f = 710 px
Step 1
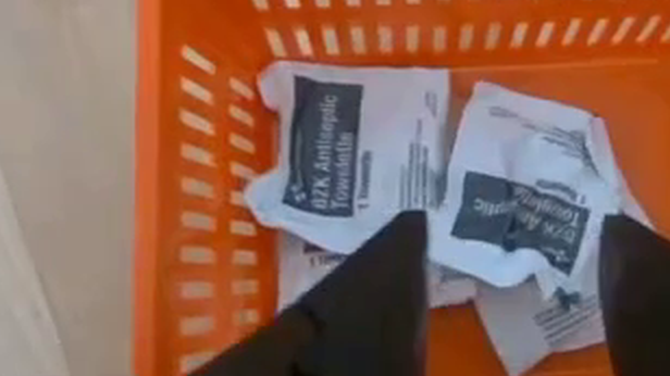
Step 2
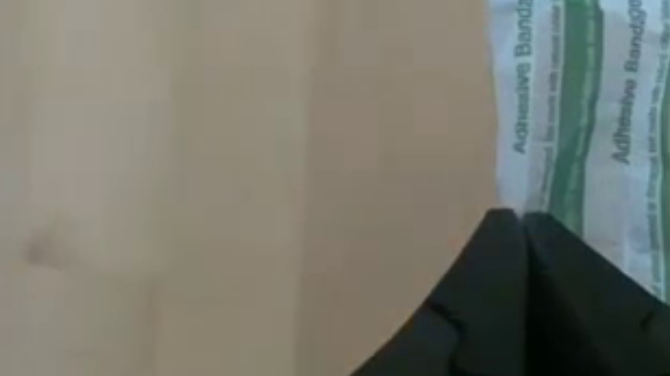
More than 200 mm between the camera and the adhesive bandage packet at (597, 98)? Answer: No
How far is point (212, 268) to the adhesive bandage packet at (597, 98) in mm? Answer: 148
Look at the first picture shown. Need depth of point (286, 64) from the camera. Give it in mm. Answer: 184
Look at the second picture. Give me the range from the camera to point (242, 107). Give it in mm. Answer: 226
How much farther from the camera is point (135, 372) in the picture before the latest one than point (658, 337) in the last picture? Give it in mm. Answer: 72
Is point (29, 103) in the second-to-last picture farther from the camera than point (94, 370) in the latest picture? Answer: No
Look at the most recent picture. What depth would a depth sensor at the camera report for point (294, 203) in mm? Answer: 222
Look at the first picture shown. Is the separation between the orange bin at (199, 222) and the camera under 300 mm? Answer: Yes
